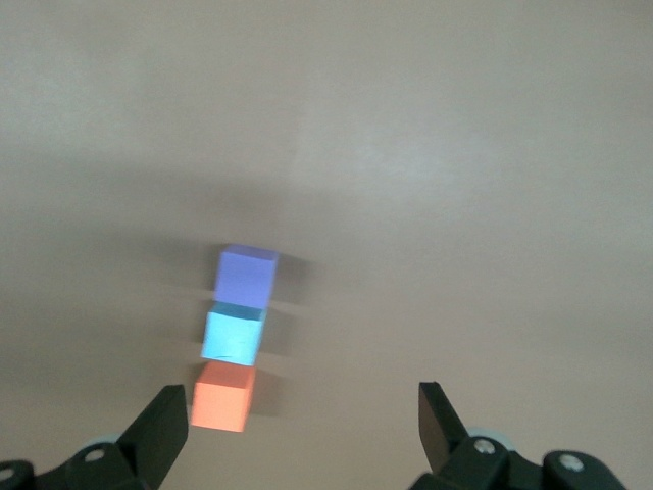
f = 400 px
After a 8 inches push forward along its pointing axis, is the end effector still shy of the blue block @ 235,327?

Yes.

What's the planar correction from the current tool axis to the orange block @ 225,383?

Left by 4.5 inches, down by 5.9 inches.

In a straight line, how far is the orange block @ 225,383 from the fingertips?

14.4 inches.

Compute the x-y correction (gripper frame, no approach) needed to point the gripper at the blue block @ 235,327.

Left by 3.8 inches, down by 2.8 inches.

